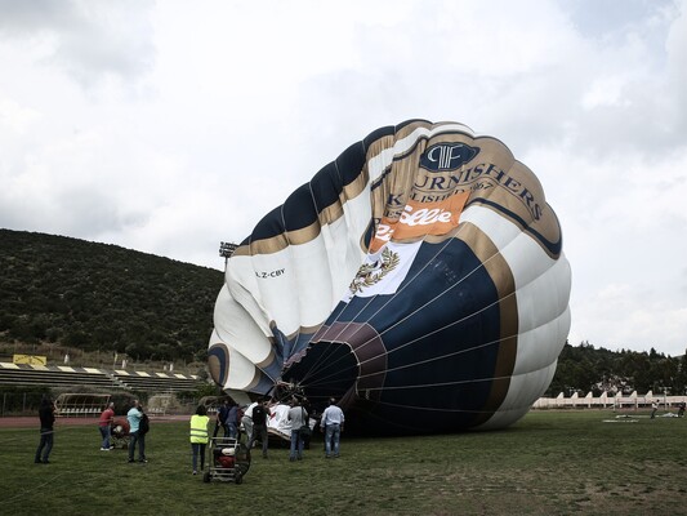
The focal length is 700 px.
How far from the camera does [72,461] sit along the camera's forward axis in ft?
38.1

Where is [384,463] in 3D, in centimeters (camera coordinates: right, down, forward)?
(62, 306, 1046)

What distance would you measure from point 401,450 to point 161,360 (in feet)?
137

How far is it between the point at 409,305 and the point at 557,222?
4869 mm

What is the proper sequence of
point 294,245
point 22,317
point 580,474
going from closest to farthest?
point 580,474, point 294,245, point 22,317

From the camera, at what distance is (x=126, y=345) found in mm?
52289

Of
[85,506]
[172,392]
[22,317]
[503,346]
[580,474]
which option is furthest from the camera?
[22,317]

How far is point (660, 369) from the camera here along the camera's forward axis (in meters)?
66.4

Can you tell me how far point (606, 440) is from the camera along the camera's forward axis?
13.6 m

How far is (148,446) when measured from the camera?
1478 cm

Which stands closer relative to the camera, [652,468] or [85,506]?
[85,506]

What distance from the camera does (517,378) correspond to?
1494cm

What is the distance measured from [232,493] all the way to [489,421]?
8.52 metres

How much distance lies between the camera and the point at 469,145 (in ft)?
53.1

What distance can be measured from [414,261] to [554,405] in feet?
117

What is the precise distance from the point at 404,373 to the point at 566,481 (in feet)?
17.0

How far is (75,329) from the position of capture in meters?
52.8

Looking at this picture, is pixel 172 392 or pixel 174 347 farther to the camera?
pixel 174 347

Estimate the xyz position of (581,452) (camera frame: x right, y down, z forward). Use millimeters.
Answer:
(3921, 3189, 11496)

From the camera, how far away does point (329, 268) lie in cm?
1681

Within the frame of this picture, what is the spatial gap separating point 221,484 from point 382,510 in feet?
9.77

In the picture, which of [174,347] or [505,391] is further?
[174,347]

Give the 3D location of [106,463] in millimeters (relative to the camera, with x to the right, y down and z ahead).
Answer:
(-3785, 3282, 11295)
